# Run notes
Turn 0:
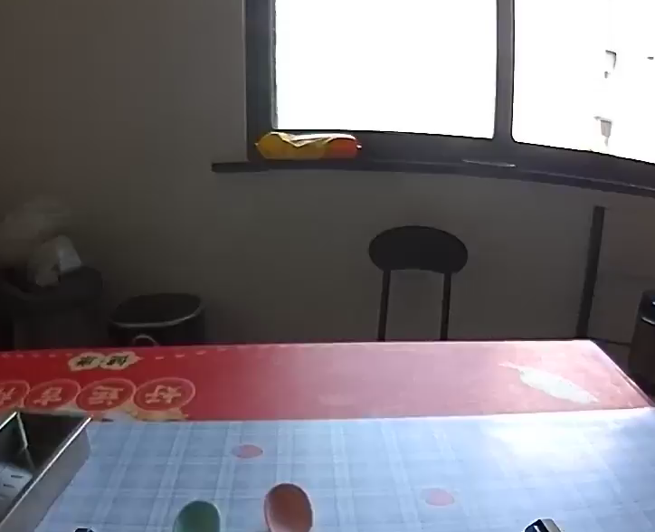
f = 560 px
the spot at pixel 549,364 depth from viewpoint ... 69 cm
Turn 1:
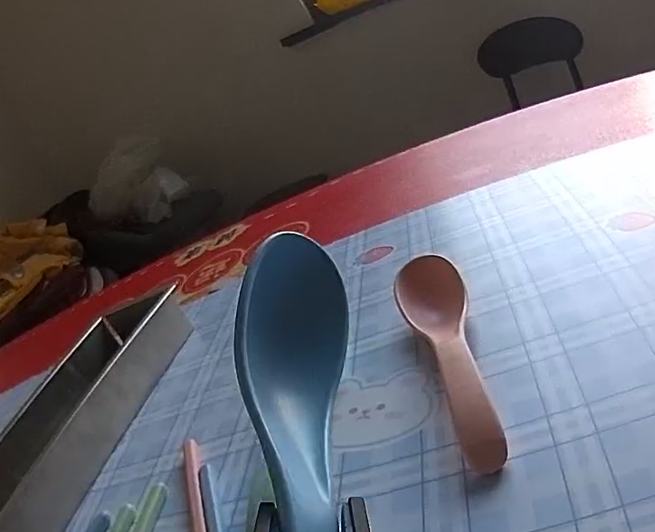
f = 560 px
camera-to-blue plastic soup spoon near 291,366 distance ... 14 cm
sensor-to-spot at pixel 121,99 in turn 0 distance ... 133 cm
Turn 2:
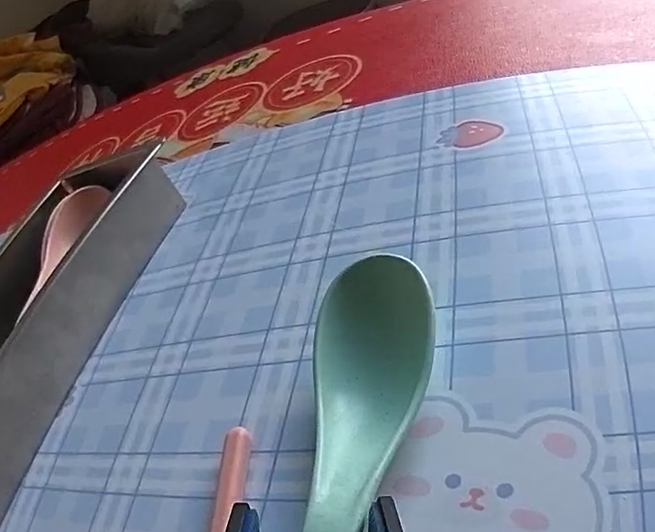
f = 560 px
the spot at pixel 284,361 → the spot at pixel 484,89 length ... 18 cm
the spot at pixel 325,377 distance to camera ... 15 cm
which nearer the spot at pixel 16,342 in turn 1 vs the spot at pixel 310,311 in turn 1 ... The spot at pixel 310,311 in turn 1
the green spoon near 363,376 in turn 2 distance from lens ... 15 cm
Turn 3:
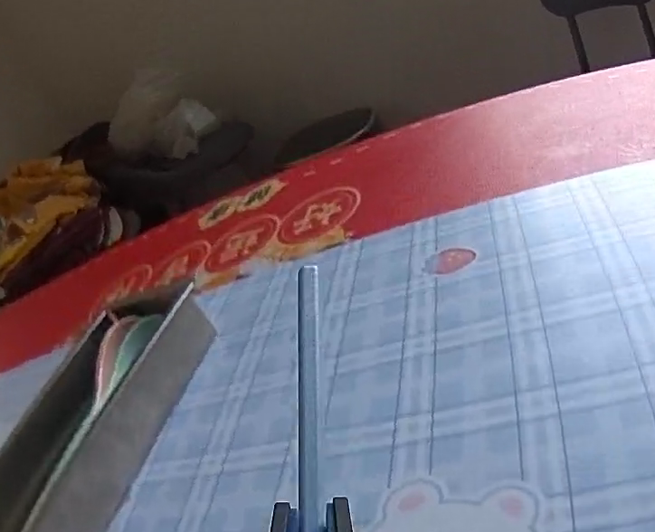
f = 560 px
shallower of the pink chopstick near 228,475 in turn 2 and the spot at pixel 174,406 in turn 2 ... The pink chopstick near 228,475 in turn 2
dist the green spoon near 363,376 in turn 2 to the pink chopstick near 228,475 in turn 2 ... 5 cm
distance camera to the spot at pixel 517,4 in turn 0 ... 146 cm
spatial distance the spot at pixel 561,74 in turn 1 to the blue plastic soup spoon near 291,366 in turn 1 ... 125 cm
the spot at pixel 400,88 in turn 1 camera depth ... 126 cm
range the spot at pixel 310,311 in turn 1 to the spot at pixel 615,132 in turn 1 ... 38 cm
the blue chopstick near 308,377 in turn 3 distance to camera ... 15 cm
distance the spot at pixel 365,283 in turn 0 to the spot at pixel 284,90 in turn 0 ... 58 cm
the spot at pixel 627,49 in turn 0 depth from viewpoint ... 151 cm
